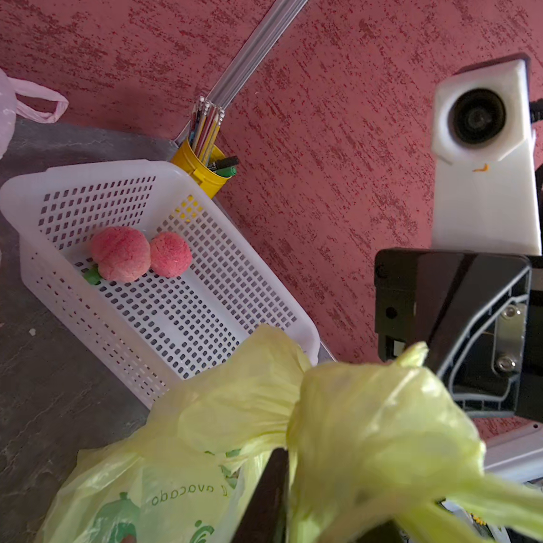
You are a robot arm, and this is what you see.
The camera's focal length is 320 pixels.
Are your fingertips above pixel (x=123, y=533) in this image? yes
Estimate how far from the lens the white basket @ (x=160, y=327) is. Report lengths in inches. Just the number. 16.8
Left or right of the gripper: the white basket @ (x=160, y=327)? left
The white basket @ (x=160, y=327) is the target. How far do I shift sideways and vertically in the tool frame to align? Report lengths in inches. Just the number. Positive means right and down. [-8.2, 6.3]
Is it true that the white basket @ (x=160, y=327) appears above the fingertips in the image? yes
